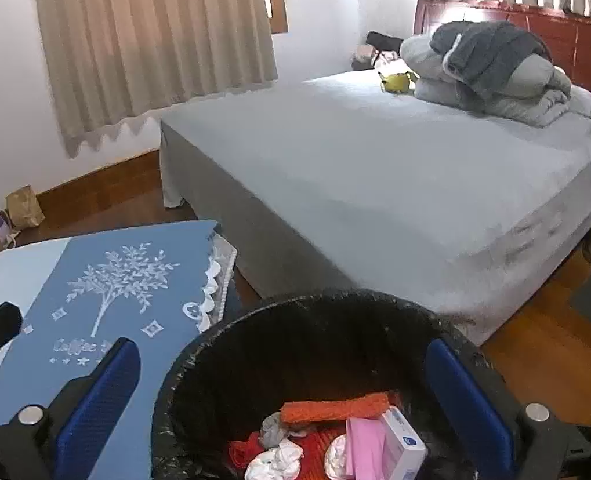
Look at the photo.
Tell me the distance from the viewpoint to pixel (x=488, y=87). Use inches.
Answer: 44.6 in
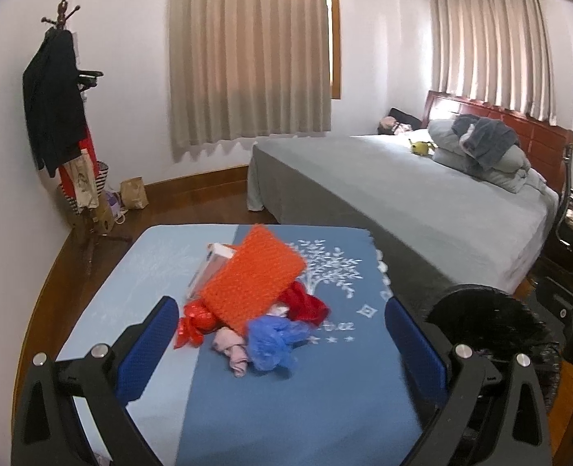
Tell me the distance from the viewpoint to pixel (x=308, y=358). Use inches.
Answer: 12.6 in
